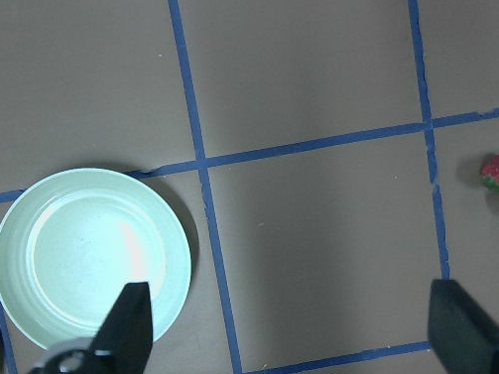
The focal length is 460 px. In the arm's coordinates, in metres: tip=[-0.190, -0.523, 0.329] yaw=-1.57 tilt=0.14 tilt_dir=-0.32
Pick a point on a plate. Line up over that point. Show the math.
Plate: at (87, 231)
Spot straight below the gripper: (260, 196)
Offset right in the image ~ -0.173 m
Offset up in the image ~ -0.033 m
Image right, in the arm's axes = (cos(yaw), sin(yaw)) = (cos(-1.57), sin(-1.57)) = (0.001, -1.000)
Image up, in the arm's axes = (-sin(yaw), cos(yaw)) = (1.000, 0.001)
Move = offset right * image right + offset up * image up = -0.173 * (0.001, -1.000) + (-0.033) * (1.000, 0.001) = (-0.033, 0.173) m
Target = tip + move = (-0.190, -0.523) + (-0.033, 0.173) = (-0.223, -0.350) m
Distance to move = sqrt((-0.033)**2 + 0.173**2) = 0.176 m
Lined up already (within 0.02 m)? 0.176 >= 0.02, so no
